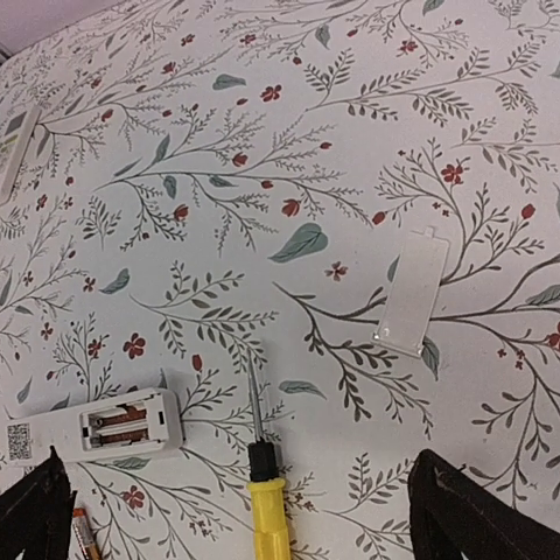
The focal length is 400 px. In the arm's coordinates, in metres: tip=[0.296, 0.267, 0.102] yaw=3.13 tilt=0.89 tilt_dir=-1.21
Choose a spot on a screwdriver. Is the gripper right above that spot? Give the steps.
Screwdriver: at (267, 484)
Where the gripper would land: (324, 452)
Error right in the image ~ -0.024 m
Error up in the image ~ -0.014 m
Image right, in the arm's axes = (cos(yaw), sin(yaw)) = (cos(3.13), sin(3.13)) = (-1.000, 0.012)
Image up, in the arm's axes = (-sin(yaw), cos(yaw)) = (-0.012, -1.000)
Move = error right * image right + error up * image up = -0.024 * (-1.000, 0.012) + (-0.014) * (-0.012, -1.000) = (0.024, 0.014) m
Target = tip + move = (0.296, 0.267) + (0.024, 0.014) = (0.320, 0.281) m
Length of the move = sqrt(0.024**2 + 0.014**2) = 0.028 m
Lined up (within 0.02 m)? 0.028 >= 0.02, so no
